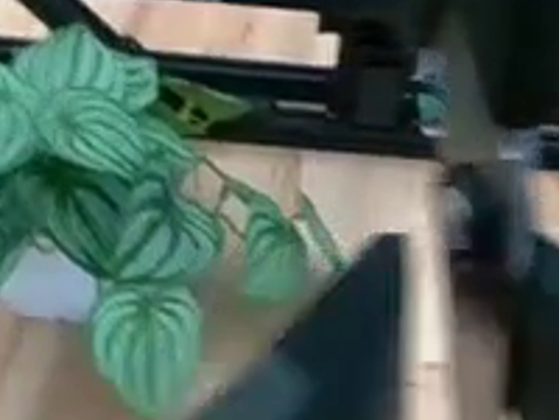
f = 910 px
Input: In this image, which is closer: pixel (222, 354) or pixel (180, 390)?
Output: Out of pixel (222, 354) and pixel (180, 390), closest to the camera is pixel (180, 390).
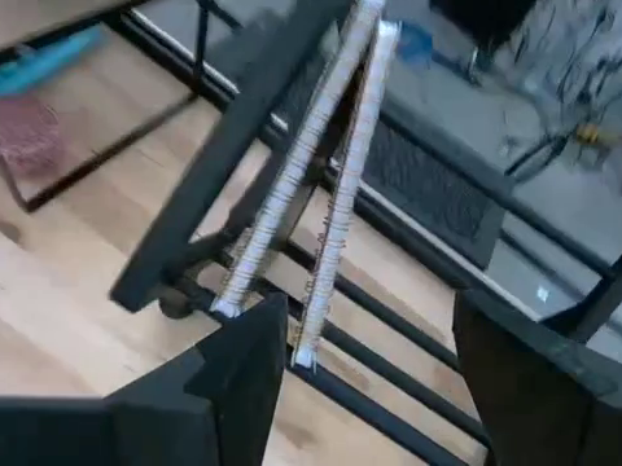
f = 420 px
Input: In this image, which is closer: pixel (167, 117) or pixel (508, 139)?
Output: Out of pixel (167, 117) and pixel (508, 139), closest to the camera is pixel (167, 117).
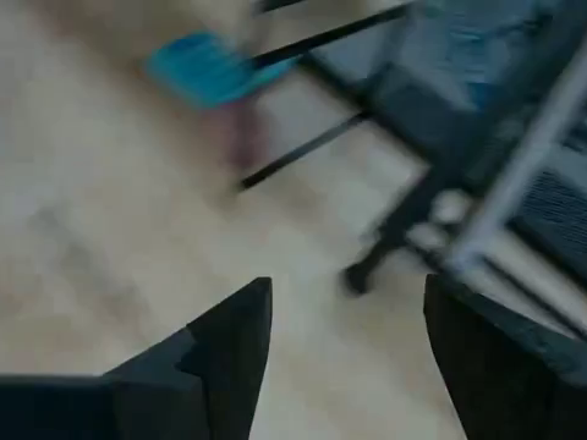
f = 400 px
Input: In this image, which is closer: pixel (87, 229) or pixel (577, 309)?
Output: Out of pixel (87, 229) and pixel (577, 309), closest to the camera is pixel (87, 229).
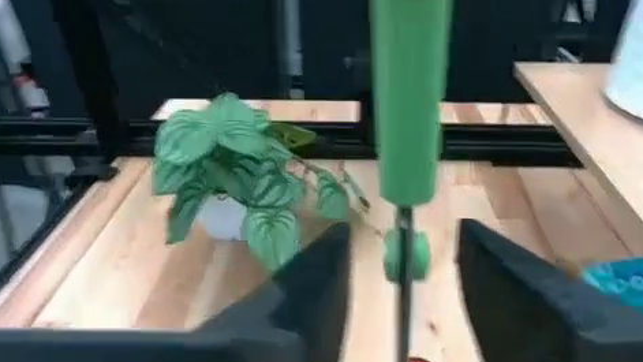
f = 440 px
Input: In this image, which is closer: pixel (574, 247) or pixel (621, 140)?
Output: Out of pixel (574, 247) and pixel (621, 140), closest to the camera is pixel (621, 140).
